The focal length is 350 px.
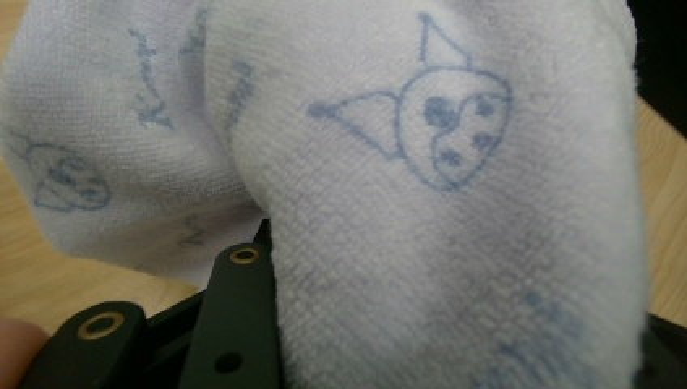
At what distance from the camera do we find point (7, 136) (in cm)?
7.3

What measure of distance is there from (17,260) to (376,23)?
19.5cm

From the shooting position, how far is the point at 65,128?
7.3 cm

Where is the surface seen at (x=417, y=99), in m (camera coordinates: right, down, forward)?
(0.013, -0.017, 0.062)

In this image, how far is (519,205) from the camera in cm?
5.6

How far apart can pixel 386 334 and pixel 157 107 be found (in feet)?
0.219

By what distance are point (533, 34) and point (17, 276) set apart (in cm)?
21.6

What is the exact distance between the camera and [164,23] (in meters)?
0.077

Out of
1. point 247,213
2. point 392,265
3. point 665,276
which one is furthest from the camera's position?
point 665,276

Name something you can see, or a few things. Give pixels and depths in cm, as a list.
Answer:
- towel (422,187): 6.1 cm

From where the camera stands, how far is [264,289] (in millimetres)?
70

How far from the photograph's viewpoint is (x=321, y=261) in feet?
0.203

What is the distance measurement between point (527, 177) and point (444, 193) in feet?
0.043

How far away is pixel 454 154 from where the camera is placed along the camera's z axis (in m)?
0.060

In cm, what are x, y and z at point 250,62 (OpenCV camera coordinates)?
(-1.9, -2.7, 7.1)

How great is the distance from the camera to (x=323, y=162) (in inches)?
2.51

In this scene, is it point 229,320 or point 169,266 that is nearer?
point 229,320

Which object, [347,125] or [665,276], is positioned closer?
[347,125]
